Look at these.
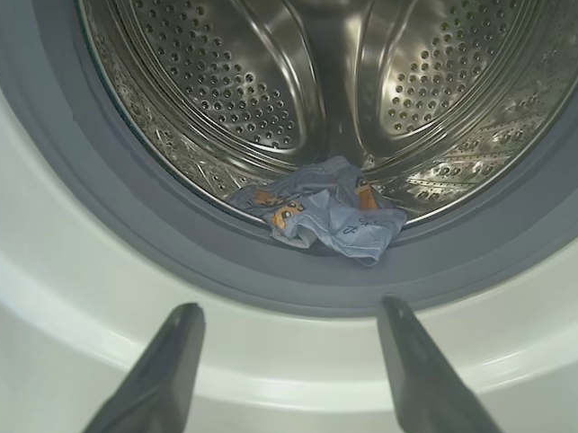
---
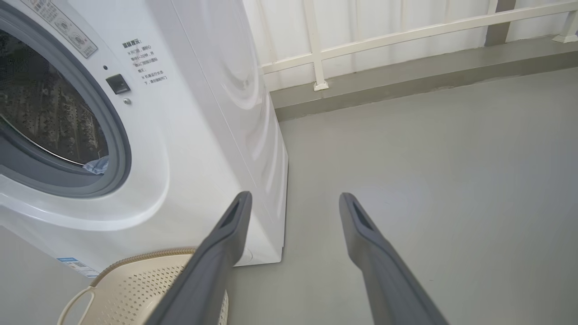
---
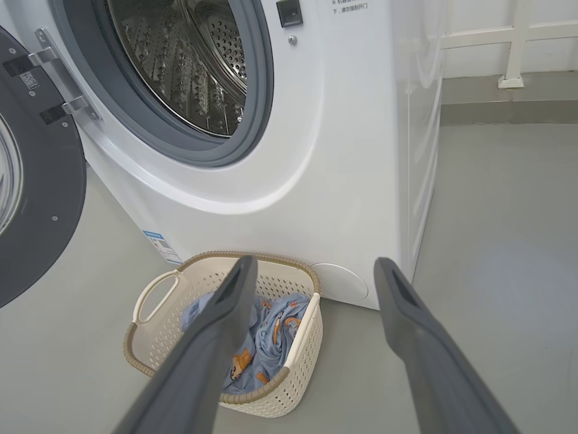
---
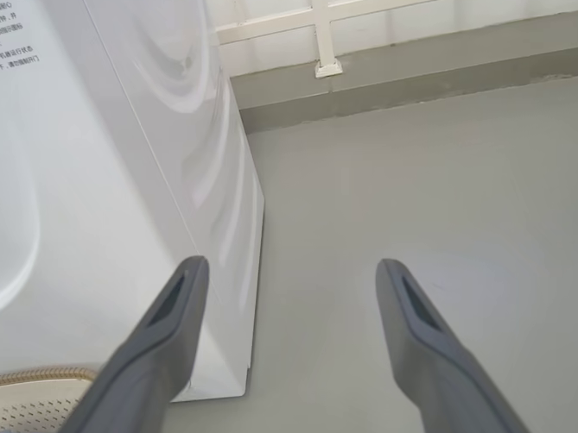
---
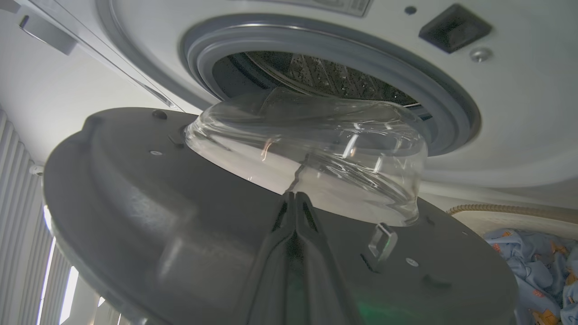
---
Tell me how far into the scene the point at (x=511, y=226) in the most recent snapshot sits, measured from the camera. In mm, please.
about 377mm
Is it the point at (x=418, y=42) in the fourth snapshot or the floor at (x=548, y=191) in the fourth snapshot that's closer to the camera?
the floor at (x=548, y=191) in the fourth snapshot
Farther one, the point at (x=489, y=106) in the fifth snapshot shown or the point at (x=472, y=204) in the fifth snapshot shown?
the point at (x=472, y=204) in the fifth snapshot shown
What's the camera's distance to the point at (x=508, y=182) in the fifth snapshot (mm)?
about 268mm
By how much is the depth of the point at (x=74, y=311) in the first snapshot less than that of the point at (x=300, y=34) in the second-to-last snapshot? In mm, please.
813mm
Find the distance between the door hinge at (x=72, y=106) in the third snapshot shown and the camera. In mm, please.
about 457mm
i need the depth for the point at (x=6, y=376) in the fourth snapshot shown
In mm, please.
about 468mm
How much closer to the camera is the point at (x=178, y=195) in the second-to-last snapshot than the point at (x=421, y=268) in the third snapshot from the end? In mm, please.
148mm
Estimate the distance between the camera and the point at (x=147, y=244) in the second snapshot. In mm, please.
about 463mm
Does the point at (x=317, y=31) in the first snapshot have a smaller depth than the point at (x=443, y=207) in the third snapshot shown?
yes
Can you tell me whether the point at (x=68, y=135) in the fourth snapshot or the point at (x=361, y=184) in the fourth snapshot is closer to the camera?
the point at (x=68, y=135) in the fourth snapshot
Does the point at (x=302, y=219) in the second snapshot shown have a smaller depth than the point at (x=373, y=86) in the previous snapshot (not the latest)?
yes
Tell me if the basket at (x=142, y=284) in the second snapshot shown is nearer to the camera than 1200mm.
yes
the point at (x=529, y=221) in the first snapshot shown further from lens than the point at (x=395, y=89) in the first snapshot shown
no
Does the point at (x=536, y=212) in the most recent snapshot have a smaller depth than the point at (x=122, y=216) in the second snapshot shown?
yes
